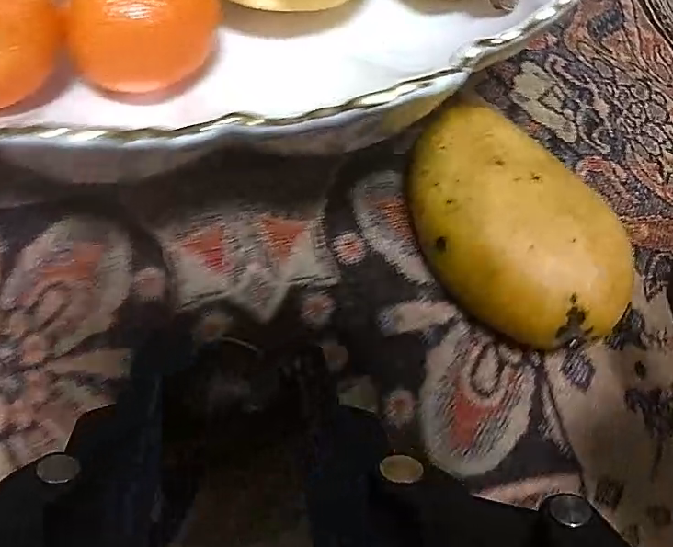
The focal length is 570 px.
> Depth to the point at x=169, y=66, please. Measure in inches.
Around 5.7 inches.
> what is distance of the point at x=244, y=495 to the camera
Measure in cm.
The depth is 13.0 centimeters.
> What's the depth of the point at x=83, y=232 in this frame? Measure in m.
The camera is 0.148 meters from the point at x=83, y=232.
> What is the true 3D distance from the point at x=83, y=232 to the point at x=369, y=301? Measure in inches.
Just about 3.2 inches.
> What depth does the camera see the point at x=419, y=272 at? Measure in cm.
It's about 15.8 centimeters away.
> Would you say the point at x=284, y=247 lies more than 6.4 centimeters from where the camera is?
yes
